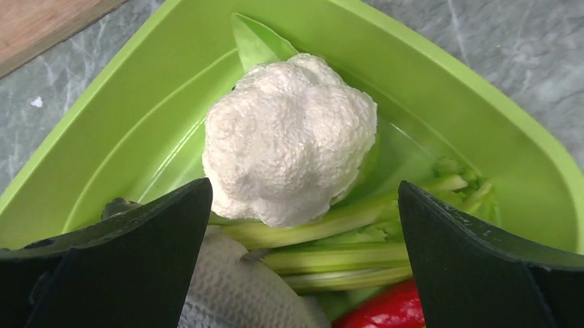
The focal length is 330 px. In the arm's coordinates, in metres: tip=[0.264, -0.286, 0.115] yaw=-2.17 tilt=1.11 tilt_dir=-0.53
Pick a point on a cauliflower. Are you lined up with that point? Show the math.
Cauliflower: pixel (290, 125)
Going straight down, the gripper lands at: (313, 192)
Error right in the image ~ -0.010 m
Error up in the image ~ 0.033 m
Image right, in the arm's axes = (cos(yaw), sin(yaw)) = (cos(-2.17), sin(-2.17)) = (-0.564, -0.826)
Image up, in the arm's axes = (-sin(yaw), cos(yaw)) = (0.826, -0.564)
Move = error right * image right + error up * image up = -0.010 * (-0.564, -0.826) + 0.033 * (0.826, -0.564) = (0.033, -0.010) m
Goal = tip + move = (0.264, -0.286) + (0.033, -0.010) = (0.297, -0.296) m
Distance to move = sqrt(0.033**2 + (-0.010)**2) = 0.034 m
Lined up (within 0.02 m)? 0.034 >= 0.02, so no
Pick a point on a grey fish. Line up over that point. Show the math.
Grey fish: pixel (242, 297)
Going straight down, the gripper lands at: (313, 192)
Error right in the image ~ -0.039 m
Error up in the image ~ -0.056 m
Image right, in the arm's axes = (cos(yaw), sin(yaw)) = (cos(-2.17), sin(-2.17)) = (-0.564, -0.826)
Image up, in the arm's axes = (-sin(yaw), cos(yaw)) = (0.826, -0.564)
Move = error right * image right + error up * image up = -0.039 * (-0.564, -0.826) + (-0.056) * (0.826, -0.564) = (-0.024, 0.064) m
Goal = tip + move = (0.264, -0.286) + (-0.024, 0.064) = (0.240, -0.222) m
Distance to move = sqrt((-0.024)**2 + 0.064**2) = 0.068 m
Lined up before moving (within 0.02 m)? 0.068 >= 0.02, so no
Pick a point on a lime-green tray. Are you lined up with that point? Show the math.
Lime-green tray: pixel (120, 149)
Going straight down, the gripper lands at: (313, 192)
Error right in the image ~ -0.152 m
Error up in the image ~ 0.035 m
Image right, in the arm's axes = (cos(yaw), sin(yaw)) = (cos(-2.17), sin(-2.17)) = (-0.564, -0.826)
Image up, in the arm's axes = (-sin(yaw), cos(yaw)) = (0.826, -0.564)
Move = error right * image right + error up * image up = -0.152 * (-0.564, -0.826) + 0.035 * (0.826, -0.564) = (0.115, 0.106) m
Goal = tip + move = (0.264, -0.286) + (0.115, 0.106) = (0.379, -0.180) m
Distance to move = sqrt(0.115**2 + 0.106**2) = 0.156 m
Lined up (within 0.02 m)? 0.156 >= 0.02, so no
